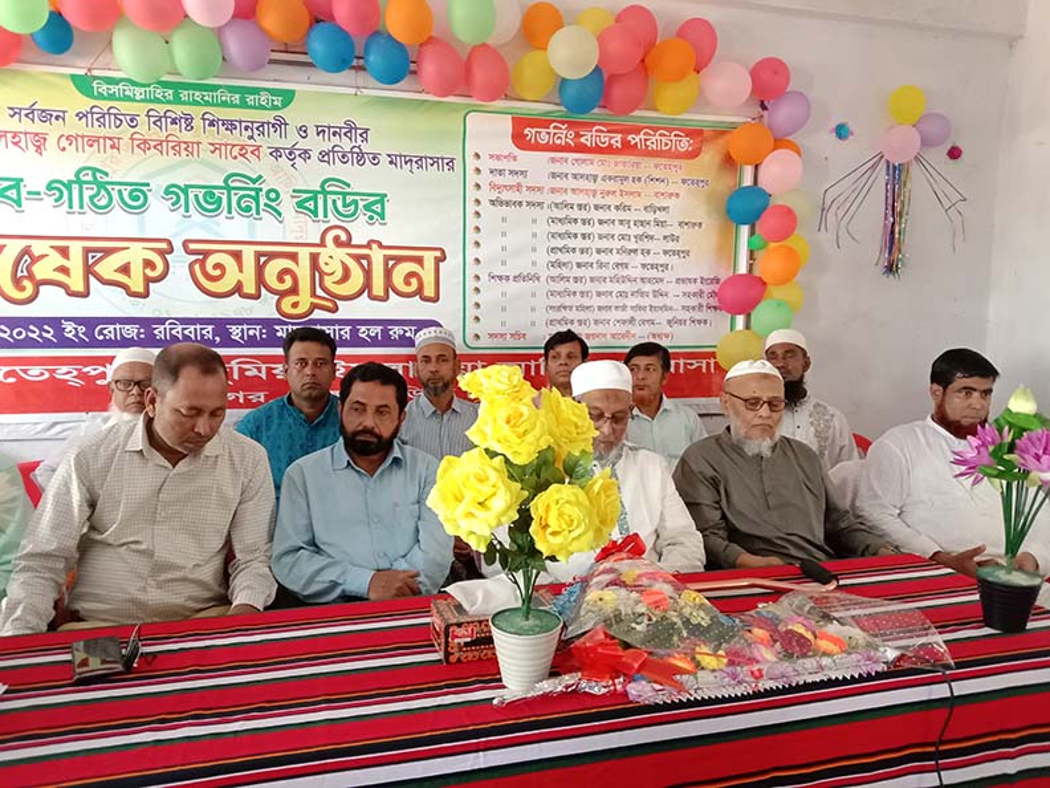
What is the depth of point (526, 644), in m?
1.323
